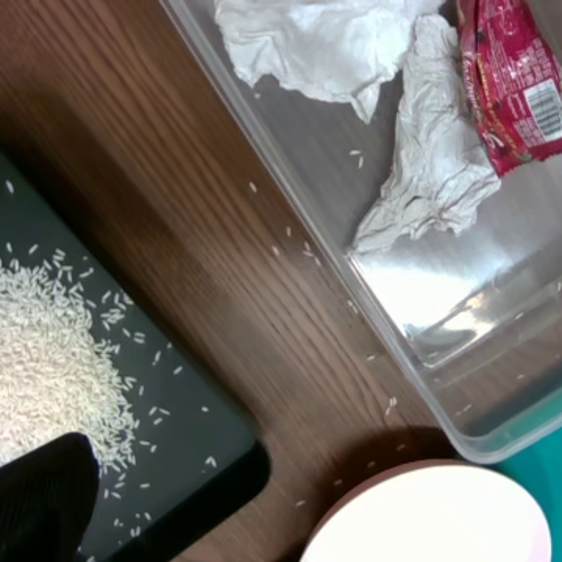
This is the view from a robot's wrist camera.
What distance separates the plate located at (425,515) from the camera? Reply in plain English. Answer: 36.6 centimeters from the camera.
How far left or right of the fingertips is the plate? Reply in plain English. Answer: About 6.2 centimeters right.
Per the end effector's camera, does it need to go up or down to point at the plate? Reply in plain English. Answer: Camera frame says down.
